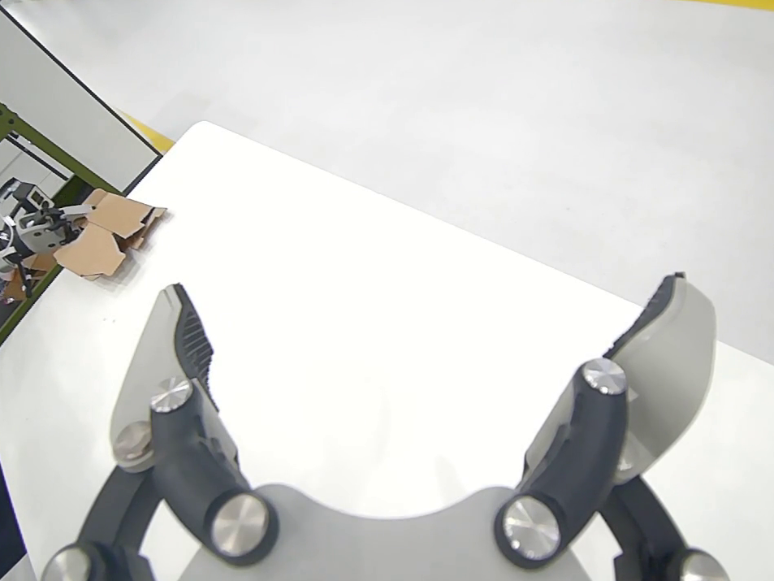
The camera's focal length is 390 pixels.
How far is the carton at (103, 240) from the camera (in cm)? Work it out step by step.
Physical size ≈ 14.0 cm
Edges: (82, 277), (129, 199)
Size in pixels = √((129 - 82)² + (277 - 199)²) = 91 px
Distance from the camera = focal length × physical size / size in pixels = 390 × 14.0 / 91 = 60.0 cm
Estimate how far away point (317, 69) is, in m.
1.857
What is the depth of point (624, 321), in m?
0.316
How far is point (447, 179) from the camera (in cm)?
128.0
